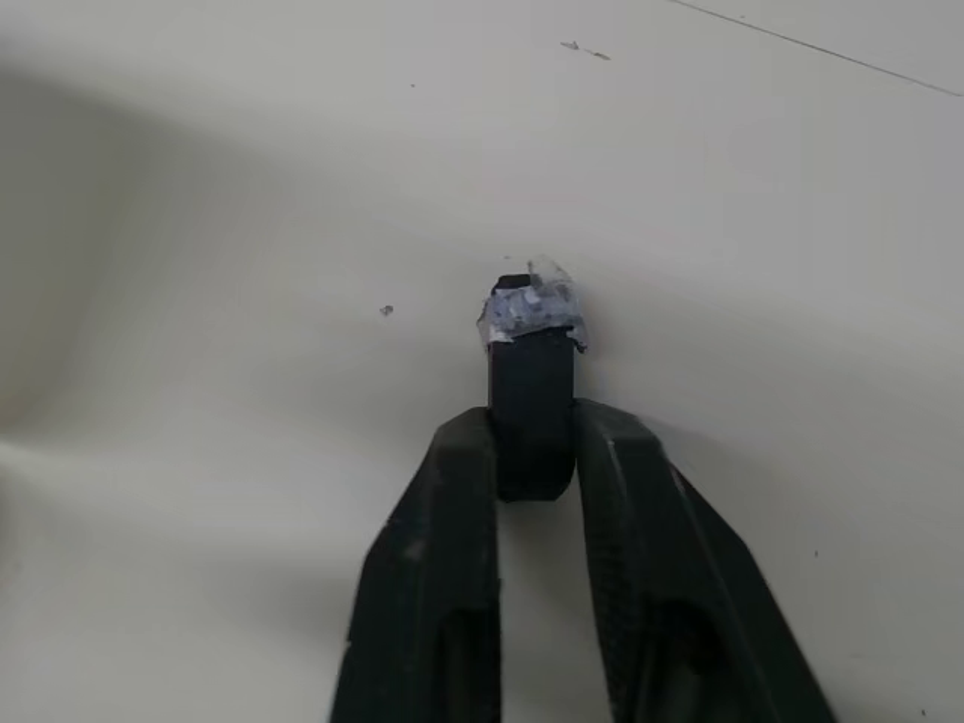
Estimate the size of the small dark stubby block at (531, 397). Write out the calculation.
Real size ≈ 2.6 cm
Opposite edges: (531, 333), (531, 499)
Apparent size = 499 - 333 = 166 px
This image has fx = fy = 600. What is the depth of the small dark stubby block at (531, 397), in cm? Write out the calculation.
Depth = focal length × real size / apparent size = 600 × 2.6 / 166 = 9.4 cm
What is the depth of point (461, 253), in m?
0.11
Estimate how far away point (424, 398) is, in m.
0.10
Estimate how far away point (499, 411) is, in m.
0.09
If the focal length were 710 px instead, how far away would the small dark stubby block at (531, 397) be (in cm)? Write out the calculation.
Depth = focal length × real size / apparent size = 710 × 2.6 / 166 = 11.1 cm
